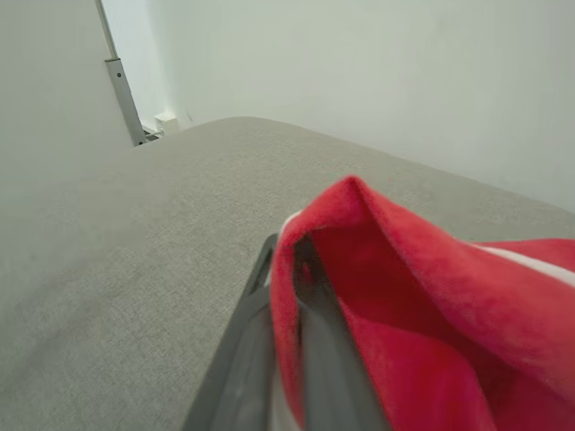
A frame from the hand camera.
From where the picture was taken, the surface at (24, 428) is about 18.1 centimetres away.
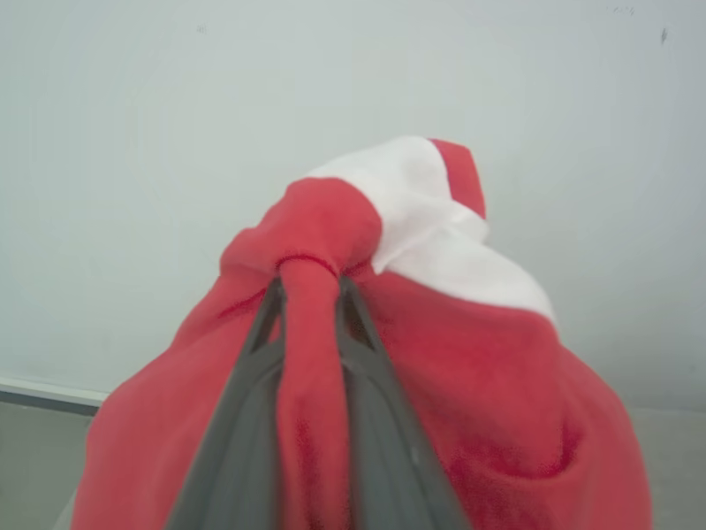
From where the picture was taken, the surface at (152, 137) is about 39.4 centimetres away.
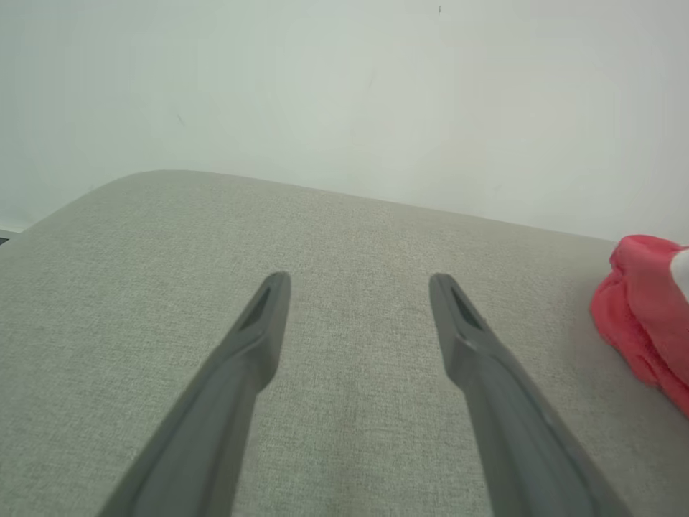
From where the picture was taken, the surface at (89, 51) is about 54.4 centimetres away.
